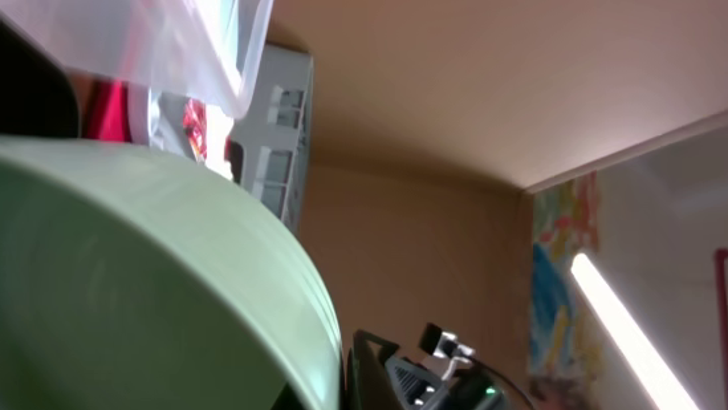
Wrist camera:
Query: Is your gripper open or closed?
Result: I can't tell, because my gripper's fingers can't be made out clearly in this view.
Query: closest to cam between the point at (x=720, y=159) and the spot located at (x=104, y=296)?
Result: the spot located at (x=104, y=296)
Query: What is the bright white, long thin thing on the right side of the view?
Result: It is a lit tube-shaped light.
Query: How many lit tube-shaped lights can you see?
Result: Just one.
